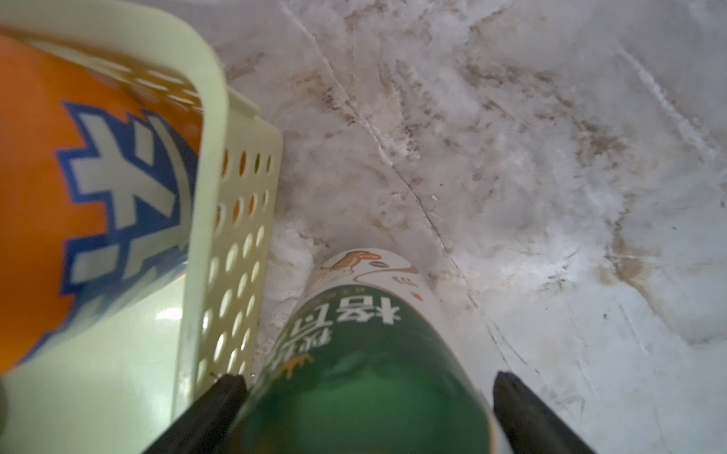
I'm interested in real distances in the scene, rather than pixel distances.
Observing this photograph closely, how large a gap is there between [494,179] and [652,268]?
3.61 inches

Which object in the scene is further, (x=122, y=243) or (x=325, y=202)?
(x=325, y=202)

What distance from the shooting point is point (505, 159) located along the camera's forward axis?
0.152m

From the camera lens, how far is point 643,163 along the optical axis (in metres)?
0.151

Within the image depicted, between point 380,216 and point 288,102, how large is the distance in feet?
0.223

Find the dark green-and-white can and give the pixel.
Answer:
(365, 343)

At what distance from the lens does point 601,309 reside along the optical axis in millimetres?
163

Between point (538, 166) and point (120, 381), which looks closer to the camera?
point (538, 166)

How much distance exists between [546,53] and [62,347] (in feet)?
0.913

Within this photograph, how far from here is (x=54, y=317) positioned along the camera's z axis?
0.060 metres

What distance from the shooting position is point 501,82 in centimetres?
14.6

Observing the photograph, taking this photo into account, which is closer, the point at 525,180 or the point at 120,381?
the point at 525,180

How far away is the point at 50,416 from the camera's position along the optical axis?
178mm

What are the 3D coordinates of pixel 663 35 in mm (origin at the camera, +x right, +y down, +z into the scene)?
(140, -83, 141)

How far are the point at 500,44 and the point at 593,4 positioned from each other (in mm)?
45

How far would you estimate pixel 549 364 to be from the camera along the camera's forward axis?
0.553 feet

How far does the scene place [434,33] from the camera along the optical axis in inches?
5.66

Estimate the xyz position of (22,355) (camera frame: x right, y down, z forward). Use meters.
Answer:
(-0.063, 0.022, 0.061)
